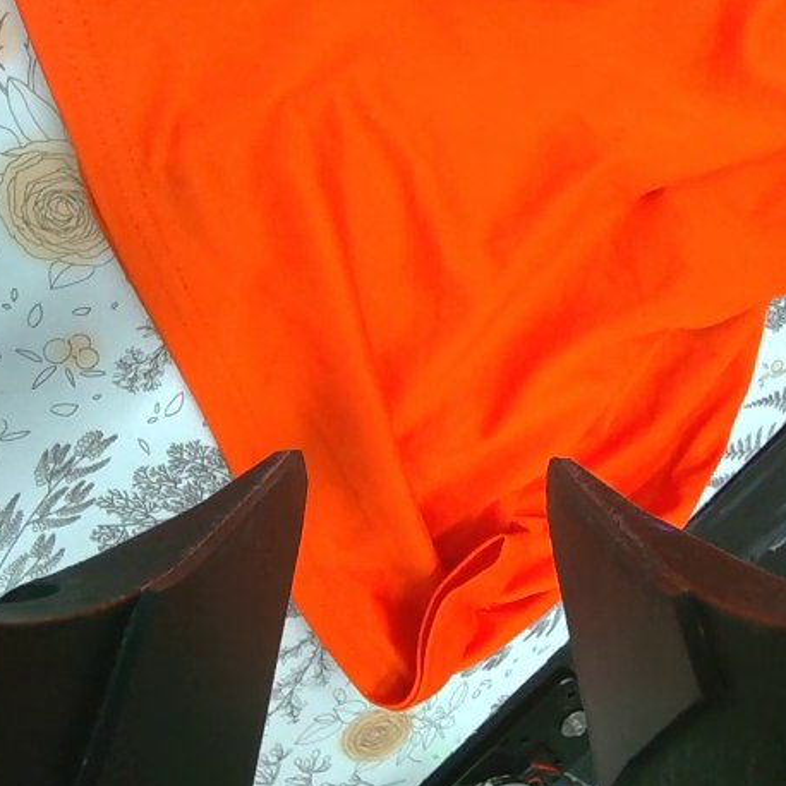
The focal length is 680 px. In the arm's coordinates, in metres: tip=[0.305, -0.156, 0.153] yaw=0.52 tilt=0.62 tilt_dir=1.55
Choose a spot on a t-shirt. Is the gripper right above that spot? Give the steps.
T-shirt: pixel (452, 229)
Spot straight below the gripper: (314, 326)
Error right in the image: about 0.058 m
Error up in the image: about 0.035 m
Image right, in the arm's axes = (cos(yaw), sin(yaw)) = (cos(0.52), sin(0.52)) = (0.868, 0.497)
Image up, in the arm's axes = (-sin(yaw), cos(yaw)) = (-0.497, 0.868)
Move = error right * image right + error up * image up = 0.058 * (0.868, 0.497) + 0.035 * (-0.497, 0.868) = (0.033, 0.059) m
Goal = tip + move = (0.305, -0.156) + (0.033, 0.059) = (0.338, -0.097) m
Length of the move = sqrt(0.033^2 + 0.059^2) = 0.068 m
Lined up (within 0.02 m)? 0.068 >= 0.02, so no
